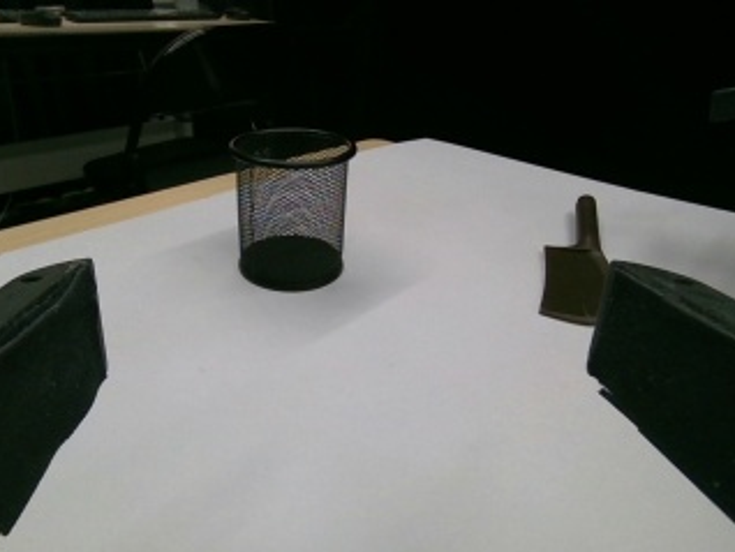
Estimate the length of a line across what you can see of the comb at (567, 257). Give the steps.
Physical span ≈ 4.8 cm
Edge pixels: (543, 256), (605, 261)
Span in pixels = sqrt((605 - 543)^2 + (261 - 256)^2) = 62 px
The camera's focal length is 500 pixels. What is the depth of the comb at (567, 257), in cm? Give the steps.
Distance = focal length * physical span / span in pixels = 500 * 4.8 / 62 = 38.7 cm
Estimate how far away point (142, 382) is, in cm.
28.5
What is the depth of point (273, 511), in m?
0.217
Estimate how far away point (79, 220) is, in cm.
51.3
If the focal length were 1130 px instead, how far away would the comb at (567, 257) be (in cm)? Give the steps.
Distance = focal length * physical span / span in pixels = 1130 * 4.8 / 62 = 87.5 cm
